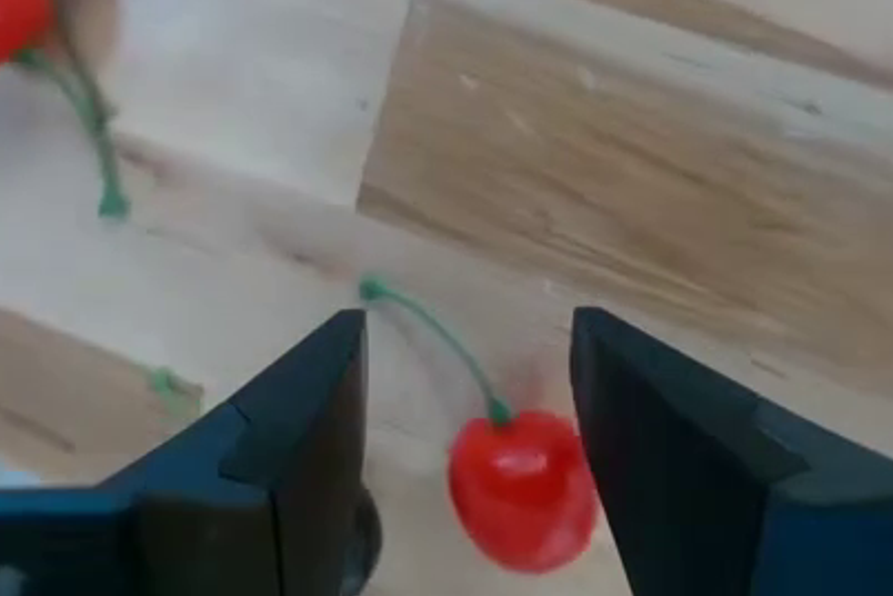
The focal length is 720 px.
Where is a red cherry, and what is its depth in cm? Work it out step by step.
Position in the image: (520, 479)
Endpoints: (503, 425), (546, 569)
Apparent size = √((546 - 503)² + (569 - 425)²) = 150 px
Real size ≈ 2.5 cm
Distance from the camera = focal length × real size / apparent size = 720 × 2.5 / 150 = 12.0 cm
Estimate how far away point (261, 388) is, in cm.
7.8
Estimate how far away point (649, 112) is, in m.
0.11
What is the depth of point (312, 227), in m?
0.13
